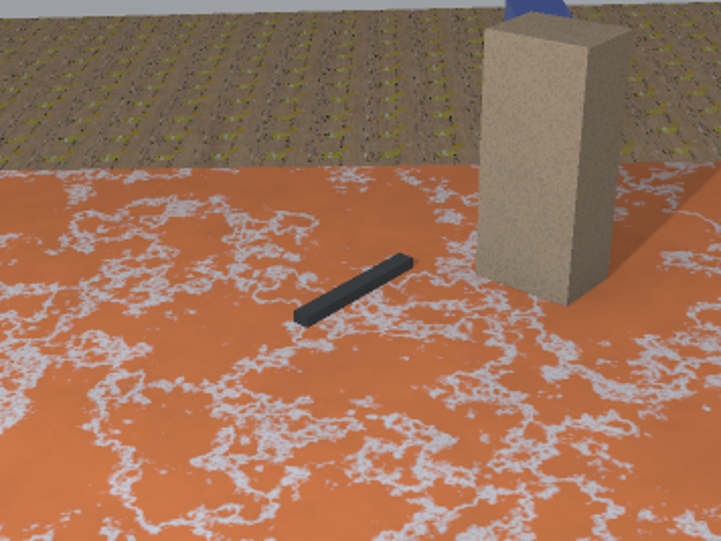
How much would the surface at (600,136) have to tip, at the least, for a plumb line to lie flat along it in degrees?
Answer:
0 degrees
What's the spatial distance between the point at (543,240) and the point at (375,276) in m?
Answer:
0.146 m
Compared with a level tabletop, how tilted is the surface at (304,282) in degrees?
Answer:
0 degrees
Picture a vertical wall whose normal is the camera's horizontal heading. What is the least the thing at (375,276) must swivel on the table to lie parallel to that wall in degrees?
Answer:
49 degrees
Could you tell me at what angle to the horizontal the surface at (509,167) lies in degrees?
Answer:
90 degrees
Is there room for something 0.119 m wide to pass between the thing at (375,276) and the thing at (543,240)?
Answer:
no
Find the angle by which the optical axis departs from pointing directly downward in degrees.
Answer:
62 degrees
